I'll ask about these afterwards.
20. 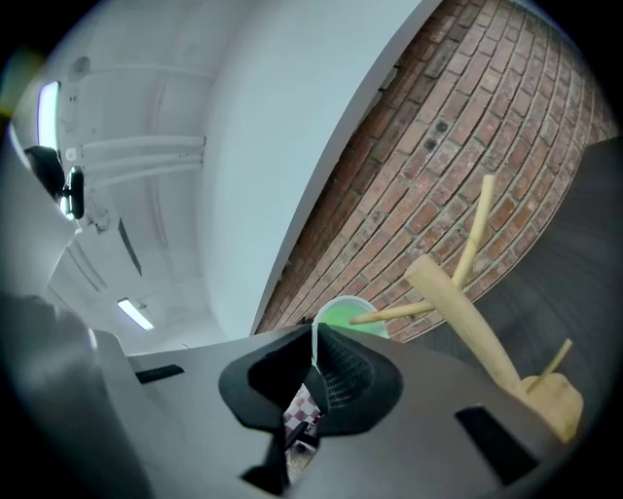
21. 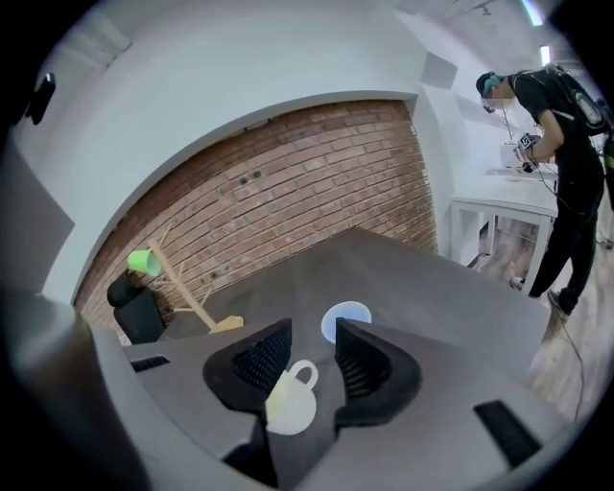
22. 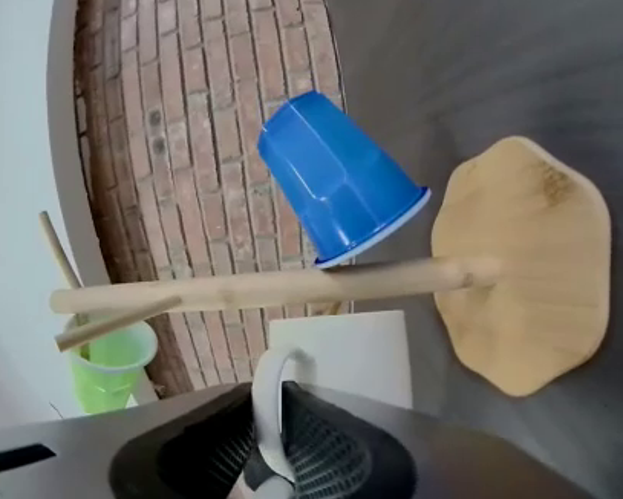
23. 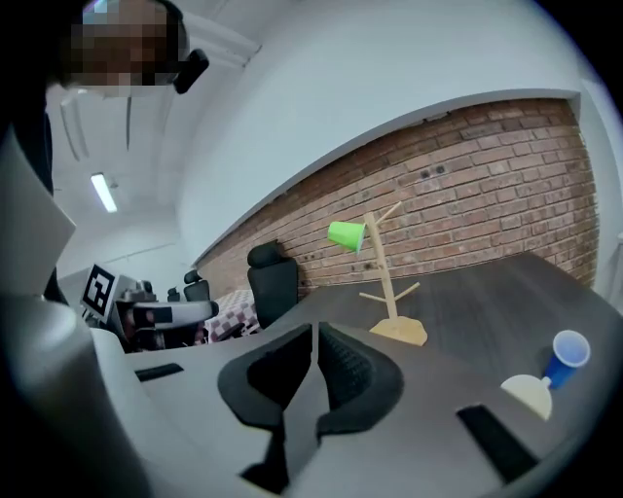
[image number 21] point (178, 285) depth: 11.5 in
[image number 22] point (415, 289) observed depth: 5.3 in
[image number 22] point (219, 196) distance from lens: 20.5 in
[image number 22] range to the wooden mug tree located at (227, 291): 4.9 in
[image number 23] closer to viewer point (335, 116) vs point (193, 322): point (193, 322)
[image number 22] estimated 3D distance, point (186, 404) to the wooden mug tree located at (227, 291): 2.6 in
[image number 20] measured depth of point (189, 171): 52.2 in
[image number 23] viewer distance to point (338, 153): 24.6 in
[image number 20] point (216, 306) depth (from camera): 91.3 in
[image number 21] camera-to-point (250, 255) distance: 29.1 in
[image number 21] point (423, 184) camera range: 32.7 in
